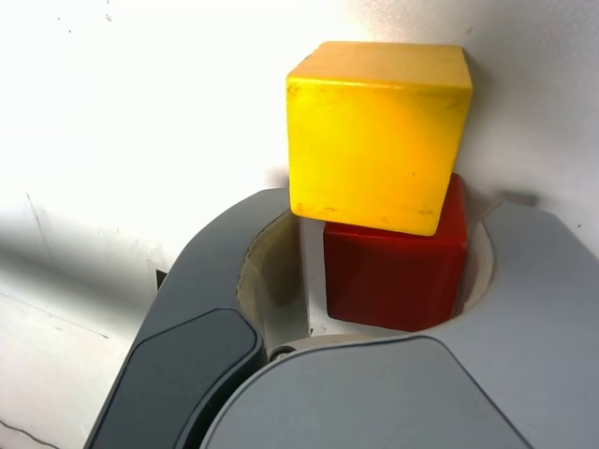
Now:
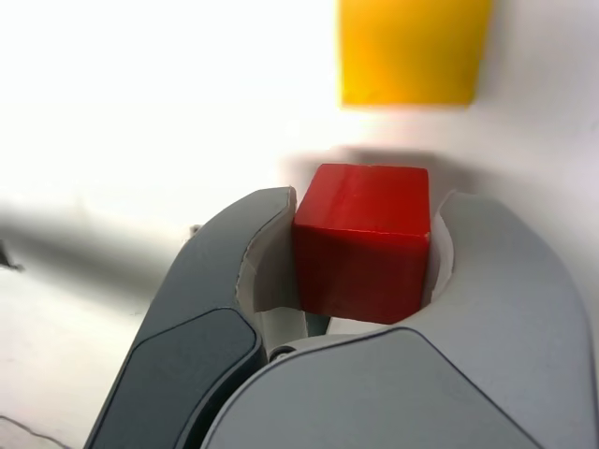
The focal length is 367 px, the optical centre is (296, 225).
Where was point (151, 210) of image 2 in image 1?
[114, 249]
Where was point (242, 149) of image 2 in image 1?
[206, 206]
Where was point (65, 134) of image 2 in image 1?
[22, 168]
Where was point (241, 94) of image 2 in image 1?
[204, 155]
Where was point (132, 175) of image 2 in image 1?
[94, 215]
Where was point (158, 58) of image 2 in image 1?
[116, 110]
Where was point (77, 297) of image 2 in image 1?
[43, 316]
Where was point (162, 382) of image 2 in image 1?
on the gripper
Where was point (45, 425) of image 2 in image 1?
[17, 419]
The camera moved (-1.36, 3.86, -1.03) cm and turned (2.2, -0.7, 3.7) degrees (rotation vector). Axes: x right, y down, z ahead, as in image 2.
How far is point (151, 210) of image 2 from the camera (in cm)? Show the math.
Same point in image 1: (114, 249)
Lens distortion: small
Corrected for the turn = (114, 249) rotated by (-2.2, 0.7, -3.7) degrees = (121, 275)
Shift in y = 275 − 210 = 65 px
Pixels from centre = 275 − 225 = 50 px
Depth = (focal length × move down − pixels from centre × move ahead) ÷ shift = (367 × 3.86 − 50 × (-1.03)) ÷ 65 = (1416.62 − (-51.5)) ÷ 65 = 1468.12 ÷ 65 = 22.6 cm
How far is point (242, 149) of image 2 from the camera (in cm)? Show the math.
Same point in image 1: (206, 206)
Lens distortion: small
Corrected for the turn = (206, 206) rotated by (-2.2, 0.7, -3.7) degrees = (210, 226)
Shift in y = 226 − 149 = 77 px
Pixels from centre = 226 − 225 = 1 px
Depth = (focal length × move down − pixels from centre × move ahead) ÷ shift = (367 × 3.86 − 1 × (-1.03)) ÷ 77 = (1416.62 − (-1.03)) ÷ 77 = 1417.65 ÷ 77 = 18.4 cm
